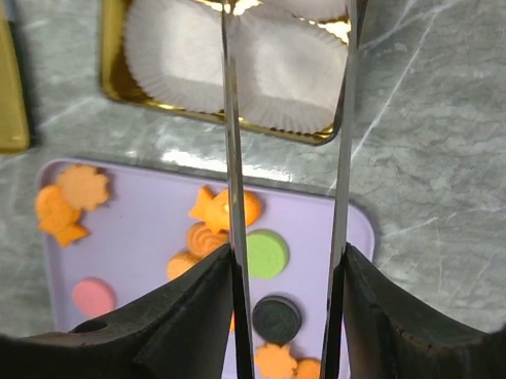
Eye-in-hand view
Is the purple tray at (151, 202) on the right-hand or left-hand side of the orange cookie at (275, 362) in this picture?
left
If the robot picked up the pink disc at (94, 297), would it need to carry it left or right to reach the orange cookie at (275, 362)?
right
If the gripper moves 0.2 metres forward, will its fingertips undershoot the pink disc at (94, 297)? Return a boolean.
False
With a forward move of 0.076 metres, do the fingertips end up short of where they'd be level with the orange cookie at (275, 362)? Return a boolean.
False
